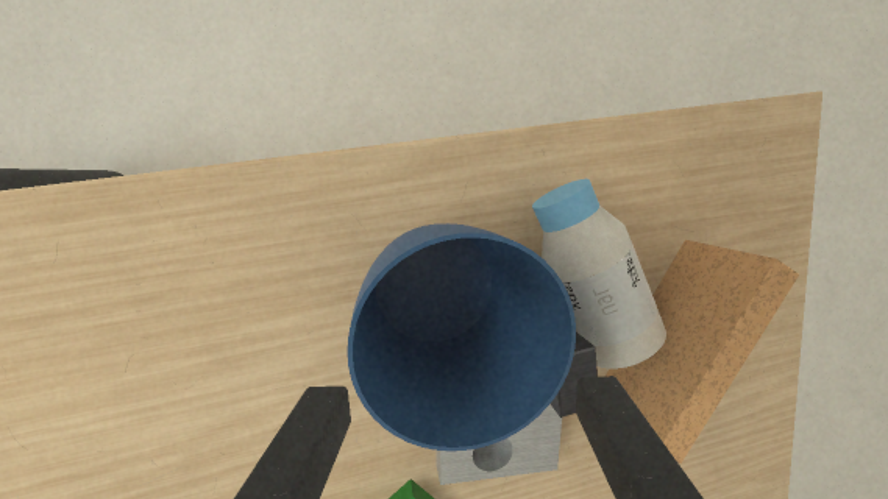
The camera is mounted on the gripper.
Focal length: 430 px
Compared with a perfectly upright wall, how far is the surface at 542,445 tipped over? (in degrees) 90°
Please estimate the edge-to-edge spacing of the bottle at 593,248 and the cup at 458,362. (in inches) 0.8 in
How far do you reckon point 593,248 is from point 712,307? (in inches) 2.9 in
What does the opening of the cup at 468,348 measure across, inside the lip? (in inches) 2.9 in
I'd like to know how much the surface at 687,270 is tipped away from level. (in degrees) 90°
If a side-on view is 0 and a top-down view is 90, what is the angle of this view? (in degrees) 77°
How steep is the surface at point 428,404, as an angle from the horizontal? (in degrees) 87°
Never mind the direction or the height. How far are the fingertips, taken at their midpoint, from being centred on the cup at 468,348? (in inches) 0.3 in
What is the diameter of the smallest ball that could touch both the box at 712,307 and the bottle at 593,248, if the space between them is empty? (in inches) 0.2 in
